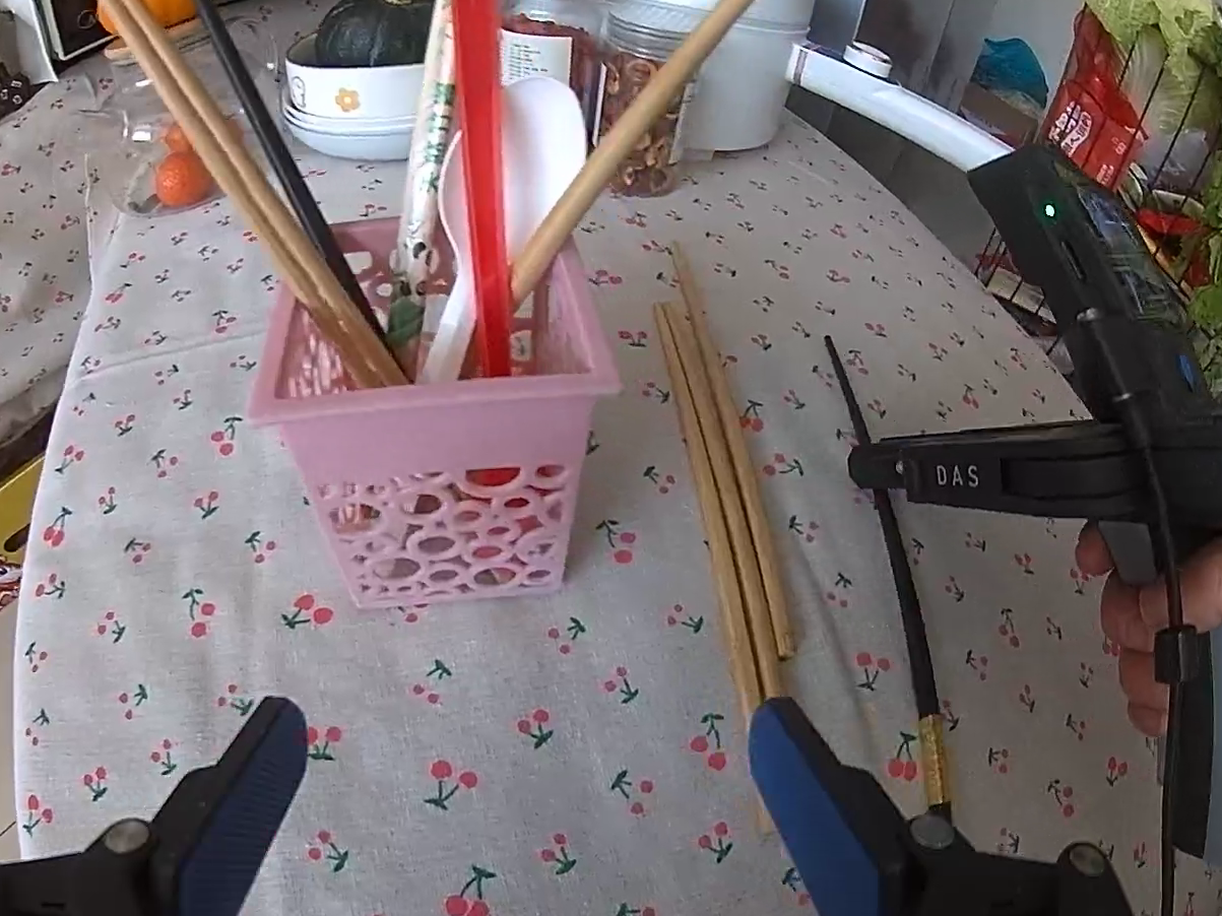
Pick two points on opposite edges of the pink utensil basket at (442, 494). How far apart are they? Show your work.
True size ≈ 6.6 cm
Edges: (295, 460), (591, 413)
Size in the image = √((591 − 295)² + (460 − 413)²) = 300 px
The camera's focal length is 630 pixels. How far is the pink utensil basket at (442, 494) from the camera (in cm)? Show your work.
Depth = focal length × true size / size in the image = 630 × 6.6 / 300 = 13.9 cm
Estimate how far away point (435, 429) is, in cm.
13.0
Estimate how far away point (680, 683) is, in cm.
19.3
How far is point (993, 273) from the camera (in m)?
0.423
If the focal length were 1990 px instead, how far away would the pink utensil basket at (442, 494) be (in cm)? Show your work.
Depth = focal length × true size / size in the image = 1990 × 6.6 / 300 = 43.8 cm
